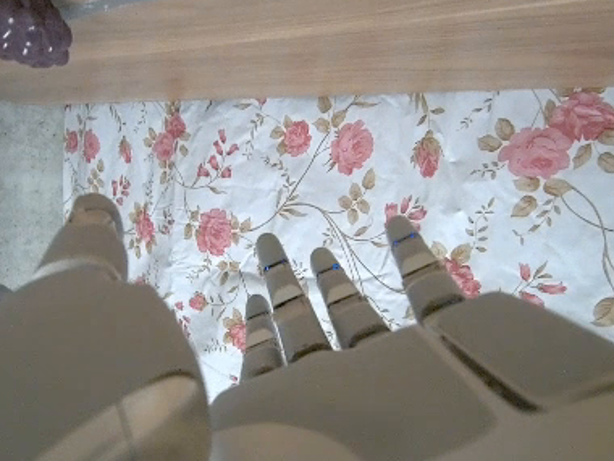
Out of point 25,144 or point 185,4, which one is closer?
point 185,4

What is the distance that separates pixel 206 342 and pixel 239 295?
115mm

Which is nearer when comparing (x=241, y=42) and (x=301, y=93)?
(x=241, y=42)

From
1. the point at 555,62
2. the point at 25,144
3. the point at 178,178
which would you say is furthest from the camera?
the point at 25,144

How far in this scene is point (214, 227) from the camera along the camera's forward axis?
2.067 feet

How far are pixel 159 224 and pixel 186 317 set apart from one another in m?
0.182

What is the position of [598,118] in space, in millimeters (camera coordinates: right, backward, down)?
(286, -408, -99)

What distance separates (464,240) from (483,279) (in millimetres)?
46

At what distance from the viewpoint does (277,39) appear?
1.201ft

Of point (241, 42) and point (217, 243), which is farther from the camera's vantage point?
point (217, 243)

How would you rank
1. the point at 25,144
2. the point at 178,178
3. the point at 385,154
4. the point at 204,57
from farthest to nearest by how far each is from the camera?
1. the point at 25,144
2. the point at 178,178
3. the point at 385,154
4. the point at 204,57

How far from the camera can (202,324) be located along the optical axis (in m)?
0.642

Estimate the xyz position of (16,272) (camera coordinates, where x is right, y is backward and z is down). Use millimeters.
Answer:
(-748, -837, 98)

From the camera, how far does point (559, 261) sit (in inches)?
16.43

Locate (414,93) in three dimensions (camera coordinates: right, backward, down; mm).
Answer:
(128, -479, -153)

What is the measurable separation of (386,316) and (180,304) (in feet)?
1.304

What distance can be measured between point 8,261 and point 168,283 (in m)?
0.495

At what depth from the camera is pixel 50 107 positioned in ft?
2.833

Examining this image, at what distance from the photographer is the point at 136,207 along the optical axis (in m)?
0.725

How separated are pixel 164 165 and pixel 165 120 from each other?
0.078 m

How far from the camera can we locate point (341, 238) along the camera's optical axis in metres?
0.524

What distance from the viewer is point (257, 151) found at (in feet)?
1.921

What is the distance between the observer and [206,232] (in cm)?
63.7
